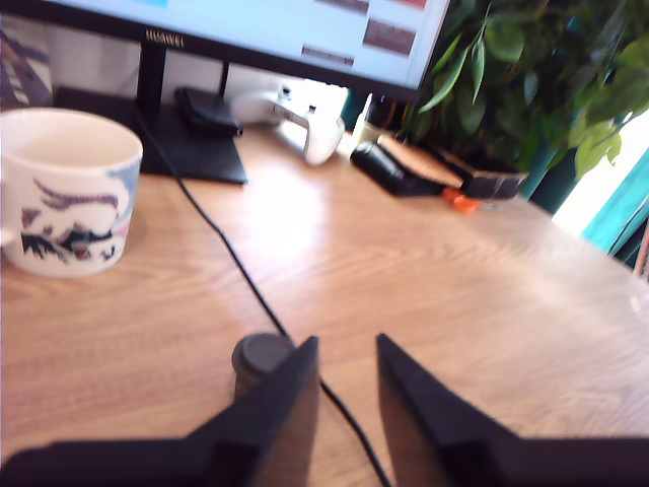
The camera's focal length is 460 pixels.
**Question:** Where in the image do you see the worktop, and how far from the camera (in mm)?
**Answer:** 456,284, 431 mm

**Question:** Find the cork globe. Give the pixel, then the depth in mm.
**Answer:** No cork globe in this image

